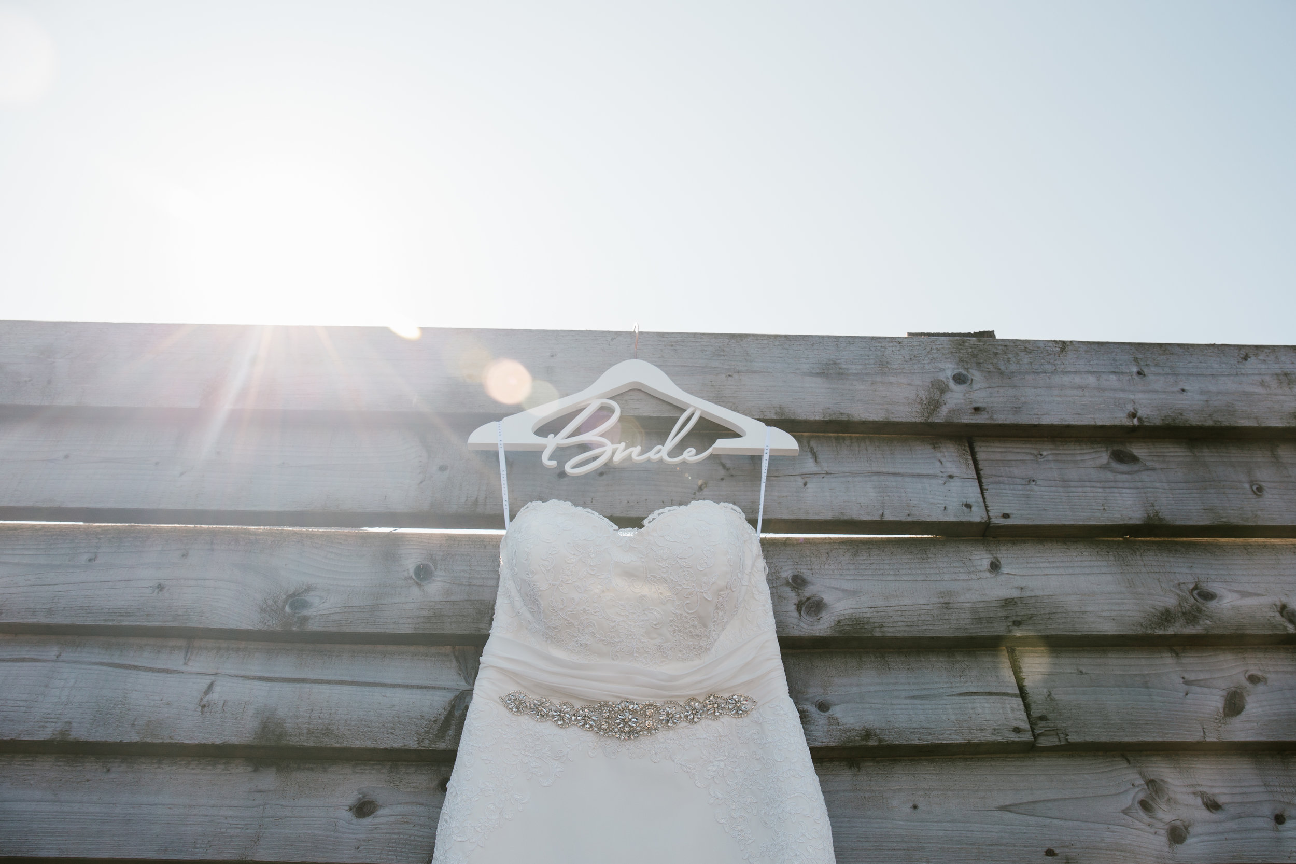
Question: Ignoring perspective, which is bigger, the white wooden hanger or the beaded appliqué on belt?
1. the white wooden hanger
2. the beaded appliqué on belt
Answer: 1

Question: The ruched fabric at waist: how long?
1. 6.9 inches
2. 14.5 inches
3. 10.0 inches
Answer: 2

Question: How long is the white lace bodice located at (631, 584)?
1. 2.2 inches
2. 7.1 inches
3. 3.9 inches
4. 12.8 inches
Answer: 4

